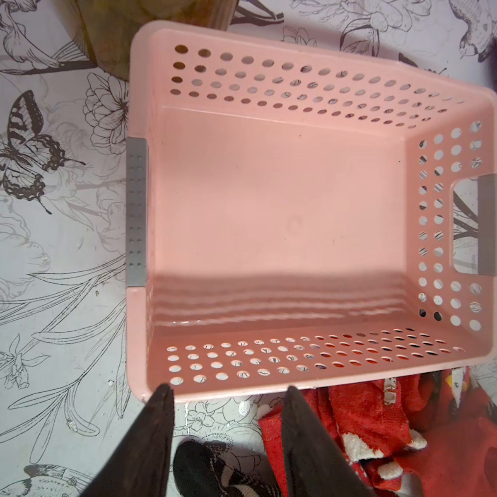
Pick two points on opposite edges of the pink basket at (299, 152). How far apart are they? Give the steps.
True span: about 21.2 cm
Edge pixels: (314, 386), (315, 48)
Span in the image = sqrt((315 - 314)^2 + (386 - 48)^2) = 338 px
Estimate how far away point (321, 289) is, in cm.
27.8
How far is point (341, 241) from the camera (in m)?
0.285
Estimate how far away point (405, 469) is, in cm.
21.6
